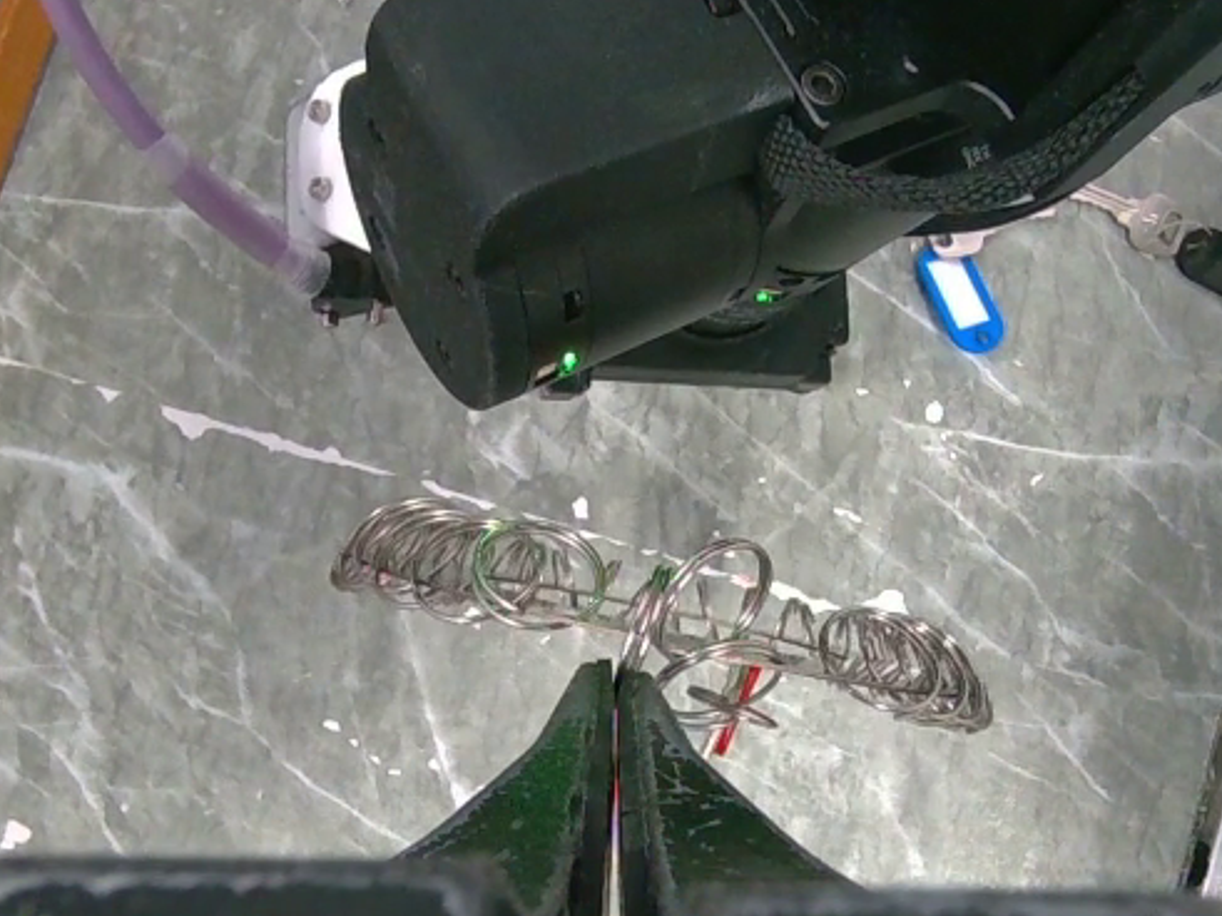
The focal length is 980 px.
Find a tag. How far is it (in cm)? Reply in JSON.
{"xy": [954, 285], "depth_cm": 37.5}
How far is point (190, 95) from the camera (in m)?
0.405
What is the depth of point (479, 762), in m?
0.377
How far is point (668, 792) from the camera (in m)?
0.094
